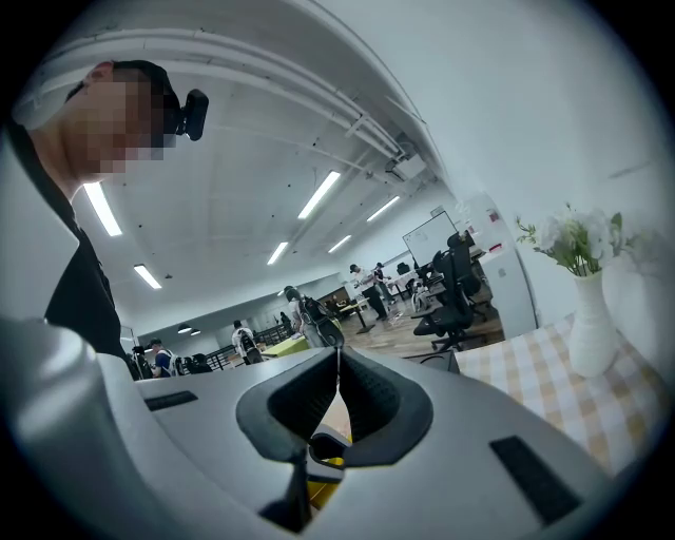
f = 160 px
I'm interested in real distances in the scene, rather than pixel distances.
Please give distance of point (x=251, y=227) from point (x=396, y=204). That's roughly 4.76 m.
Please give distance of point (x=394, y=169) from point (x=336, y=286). That's roughly 3.97 m.
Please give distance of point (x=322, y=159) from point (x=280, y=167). That's roughly 0.84 m.
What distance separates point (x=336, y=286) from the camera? Estimated at 5.55 m.
